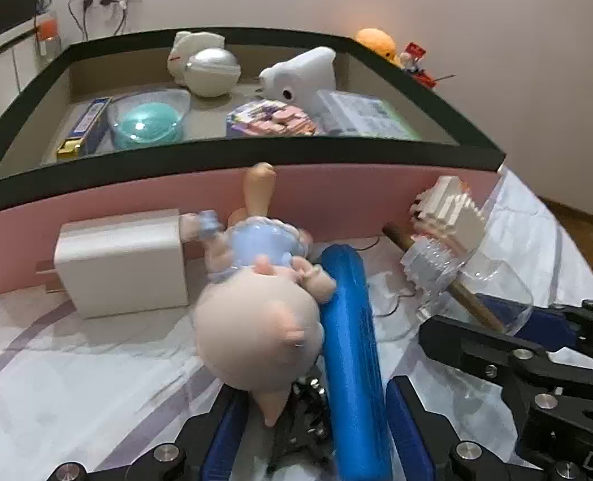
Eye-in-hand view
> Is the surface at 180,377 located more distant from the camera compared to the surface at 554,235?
no
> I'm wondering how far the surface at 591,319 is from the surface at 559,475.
3.7 inches
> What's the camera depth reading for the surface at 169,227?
4.7 inches
